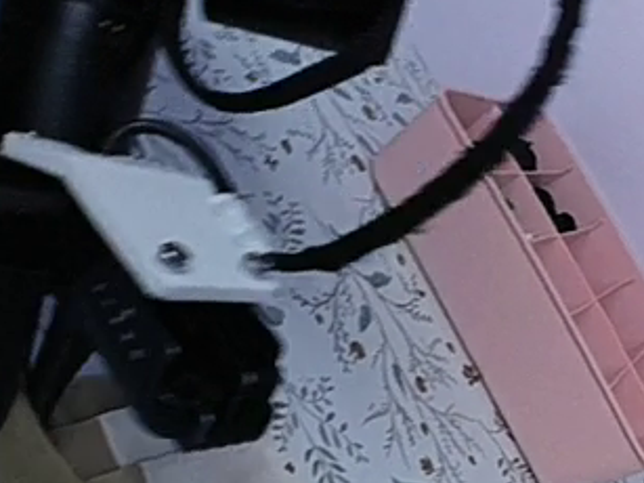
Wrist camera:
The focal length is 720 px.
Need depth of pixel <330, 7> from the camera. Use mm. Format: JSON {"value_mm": 187}
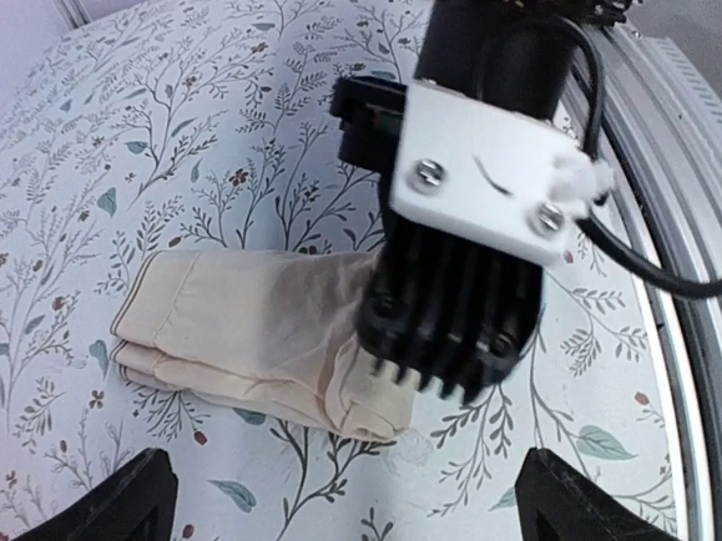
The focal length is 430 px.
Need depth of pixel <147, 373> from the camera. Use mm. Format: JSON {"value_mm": 193}
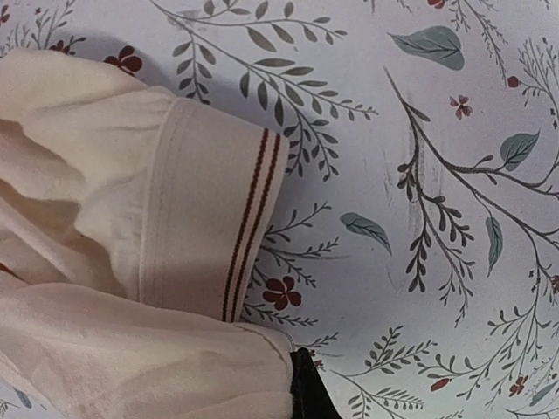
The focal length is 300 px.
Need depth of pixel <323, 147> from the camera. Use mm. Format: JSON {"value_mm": 100}
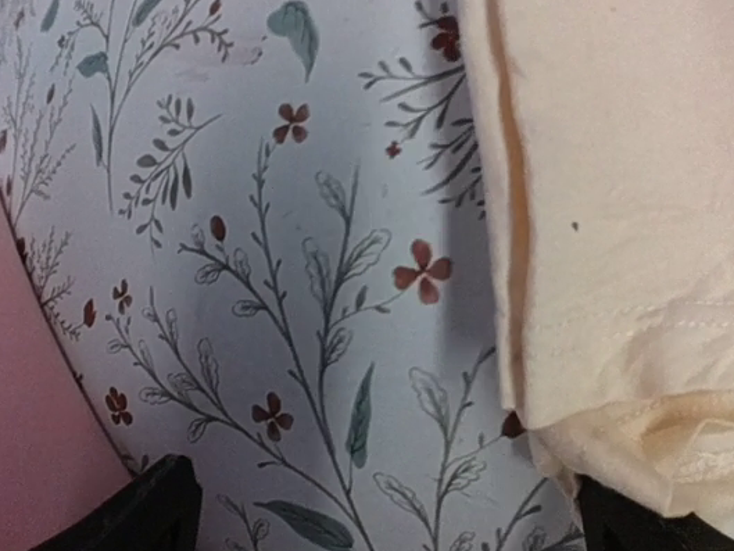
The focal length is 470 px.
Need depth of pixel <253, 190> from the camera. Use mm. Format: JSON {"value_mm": 130}
